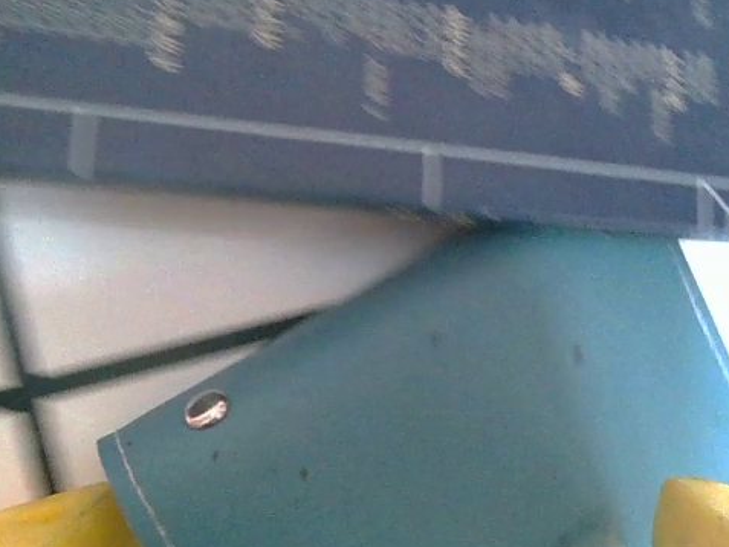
- depth order the spot at pixel [182, 433] vs the spot at pixel [696, 167] - farther: The spot at pixel [696, 167].
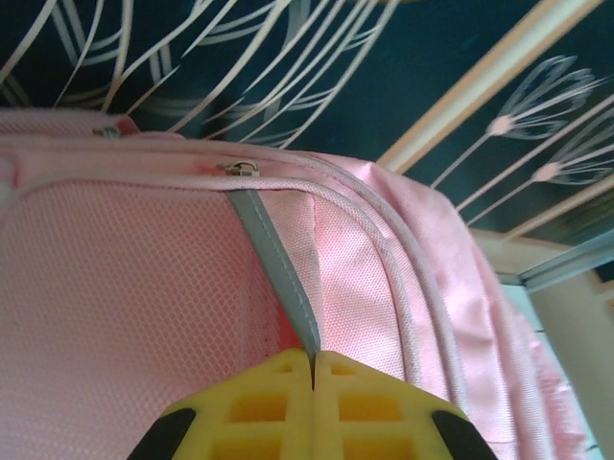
- depth order the spot at pixel [528, 235] vs the spot at pixel [161, 51] - farther: The spot at pixel [528, 235].
